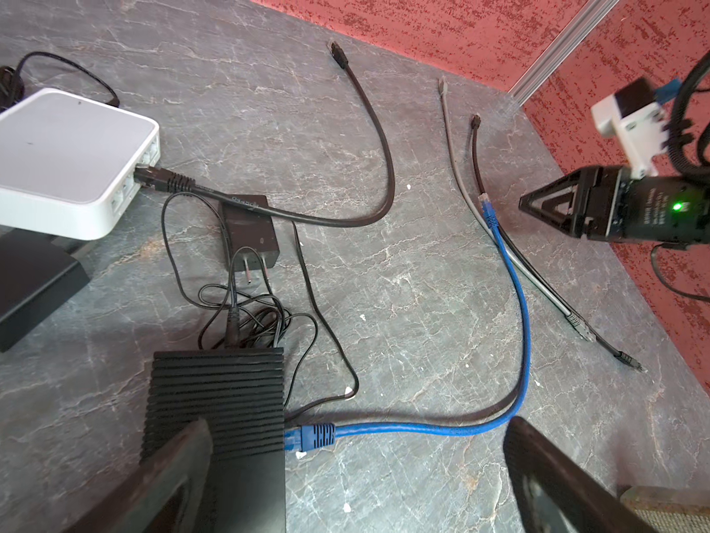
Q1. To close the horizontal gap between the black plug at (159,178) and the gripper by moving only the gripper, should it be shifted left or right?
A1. Left.

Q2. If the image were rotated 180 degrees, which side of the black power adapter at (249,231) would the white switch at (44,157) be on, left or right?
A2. Right.

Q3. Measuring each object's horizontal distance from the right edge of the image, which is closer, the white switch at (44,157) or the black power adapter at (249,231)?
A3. The black power adapter.

